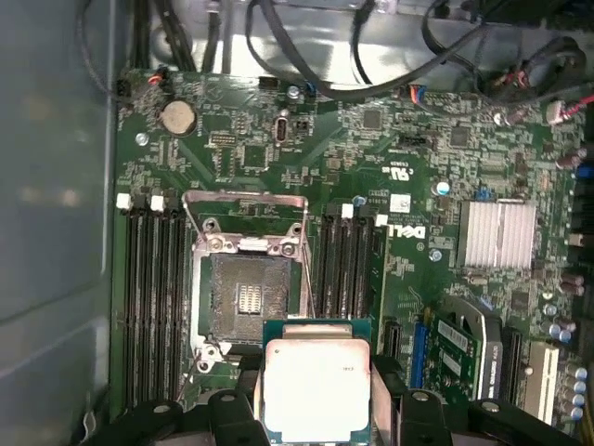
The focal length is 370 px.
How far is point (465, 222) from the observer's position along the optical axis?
0.778 ft

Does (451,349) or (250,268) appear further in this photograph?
(250,268)

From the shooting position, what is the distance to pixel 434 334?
223mm

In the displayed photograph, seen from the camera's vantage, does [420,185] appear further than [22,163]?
Yes

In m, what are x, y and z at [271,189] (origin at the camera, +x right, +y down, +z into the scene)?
(-0.017, -0.025, 0.240)

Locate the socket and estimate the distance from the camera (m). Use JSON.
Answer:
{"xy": [246, 297], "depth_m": 0.240}

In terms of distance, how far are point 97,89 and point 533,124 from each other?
0.904ft

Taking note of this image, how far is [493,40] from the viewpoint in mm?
247

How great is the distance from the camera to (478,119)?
240 millimetres

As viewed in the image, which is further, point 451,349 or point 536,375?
point 536,375

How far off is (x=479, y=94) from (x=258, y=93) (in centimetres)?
14.0

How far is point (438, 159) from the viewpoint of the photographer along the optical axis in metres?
0.24

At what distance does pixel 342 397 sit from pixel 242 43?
0.22m

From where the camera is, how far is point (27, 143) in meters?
0.16

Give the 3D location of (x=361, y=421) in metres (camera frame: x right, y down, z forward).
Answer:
(0.026, 0.077, 0.146)

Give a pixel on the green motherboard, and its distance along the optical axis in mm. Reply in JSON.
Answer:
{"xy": [408, 186], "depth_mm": 242}

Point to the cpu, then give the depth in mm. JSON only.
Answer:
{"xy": [317, 385], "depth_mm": 142}

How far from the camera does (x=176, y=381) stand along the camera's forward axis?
0.802ft

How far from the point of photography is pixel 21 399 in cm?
16.7

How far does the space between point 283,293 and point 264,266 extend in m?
0.02
